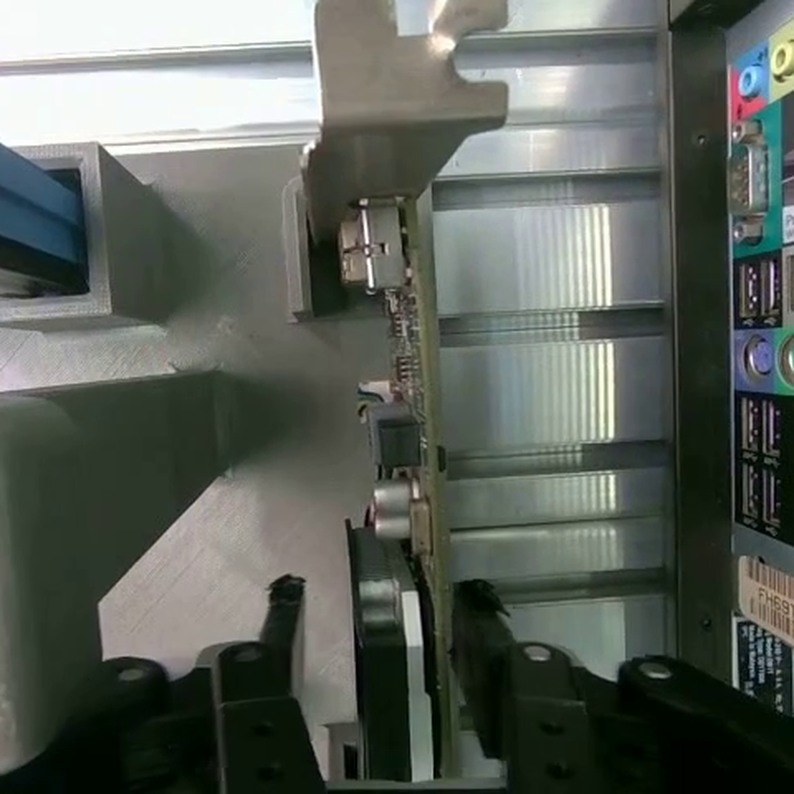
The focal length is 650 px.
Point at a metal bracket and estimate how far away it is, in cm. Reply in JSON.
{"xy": [399, 108], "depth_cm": 6.4}
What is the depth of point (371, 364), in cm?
18.7
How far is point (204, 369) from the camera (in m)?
0.185
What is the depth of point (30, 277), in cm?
12.7
